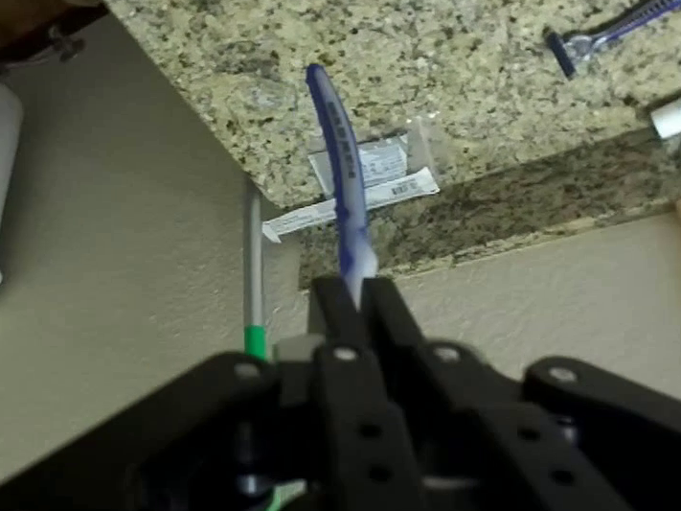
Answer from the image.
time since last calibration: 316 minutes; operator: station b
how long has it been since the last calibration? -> 316 minutes
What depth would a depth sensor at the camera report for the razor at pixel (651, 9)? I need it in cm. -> 53
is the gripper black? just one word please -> yes
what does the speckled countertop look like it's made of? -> granite or similar stone
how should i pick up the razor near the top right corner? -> grab it by the handle and keep clear of the blade end.
